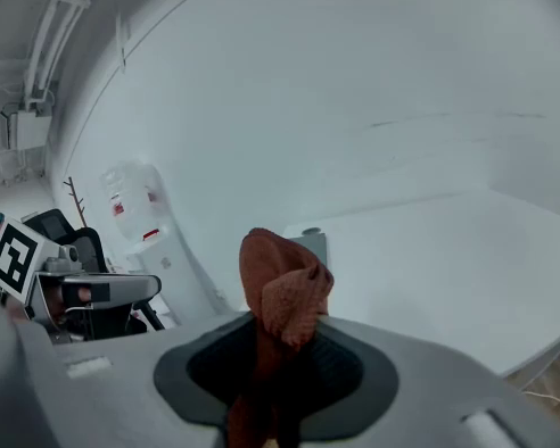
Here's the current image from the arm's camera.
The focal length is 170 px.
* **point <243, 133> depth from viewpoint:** 71.2 centimetres
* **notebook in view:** False
